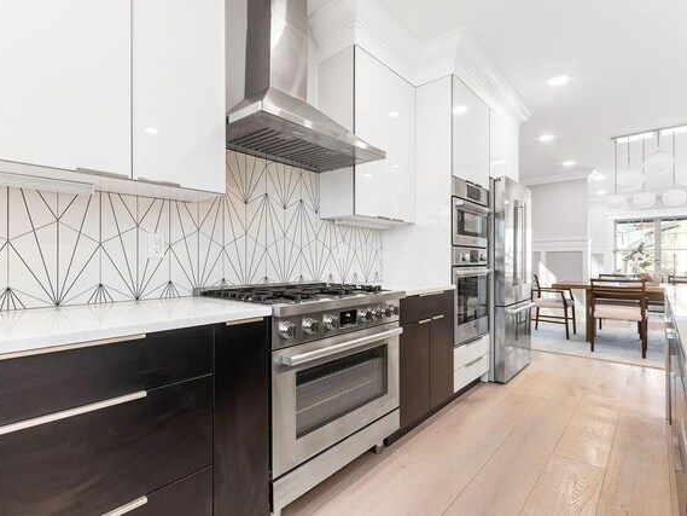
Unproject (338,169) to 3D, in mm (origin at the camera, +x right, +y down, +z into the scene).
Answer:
(-35, -586, 2522)

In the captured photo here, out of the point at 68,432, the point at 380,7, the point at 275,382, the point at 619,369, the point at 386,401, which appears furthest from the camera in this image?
the point at 619,369

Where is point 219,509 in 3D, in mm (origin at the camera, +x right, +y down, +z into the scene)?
(-437, 879, 1314)

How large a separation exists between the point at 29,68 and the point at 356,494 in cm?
206

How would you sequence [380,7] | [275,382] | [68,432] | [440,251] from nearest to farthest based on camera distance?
[68,432]
[275,382]
[380,7]
[440,251]

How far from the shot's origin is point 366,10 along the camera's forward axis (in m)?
2.39

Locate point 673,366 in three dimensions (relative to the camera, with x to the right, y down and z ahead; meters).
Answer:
(1.47, 0.49, 1.75)

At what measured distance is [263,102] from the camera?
1608 mm

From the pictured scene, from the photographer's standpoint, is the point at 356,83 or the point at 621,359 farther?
the point at 621,359

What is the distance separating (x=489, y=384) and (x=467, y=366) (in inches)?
19.1

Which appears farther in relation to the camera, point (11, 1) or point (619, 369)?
point (619, 369)

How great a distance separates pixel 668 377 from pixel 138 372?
108 inches

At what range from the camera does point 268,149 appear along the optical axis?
2.12 meters

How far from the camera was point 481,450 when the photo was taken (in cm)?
217

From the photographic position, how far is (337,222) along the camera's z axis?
9.14 feet

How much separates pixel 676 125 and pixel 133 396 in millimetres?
5932

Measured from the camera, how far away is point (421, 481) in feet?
6.08

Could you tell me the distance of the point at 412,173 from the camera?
9.89 ft

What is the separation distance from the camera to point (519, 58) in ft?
10.2

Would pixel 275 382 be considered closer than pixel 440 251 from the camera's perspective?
Yes

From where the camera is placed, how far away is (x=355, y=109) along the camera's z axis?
240 cm

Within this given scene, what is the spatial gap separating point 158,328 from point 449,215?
228 centimetres

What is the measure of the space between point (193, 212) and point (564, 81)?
3450 mm
